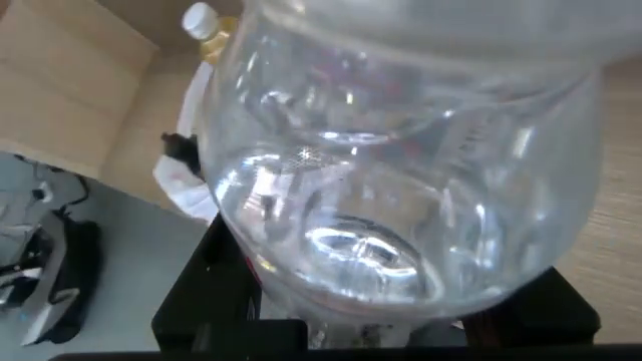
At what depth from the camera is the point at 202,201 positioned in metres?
0.44

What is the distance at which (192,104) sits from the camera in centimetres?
53.0

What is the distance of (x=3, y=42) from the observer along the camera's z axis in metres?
0.55

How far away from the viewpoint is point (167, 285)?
4.443ft
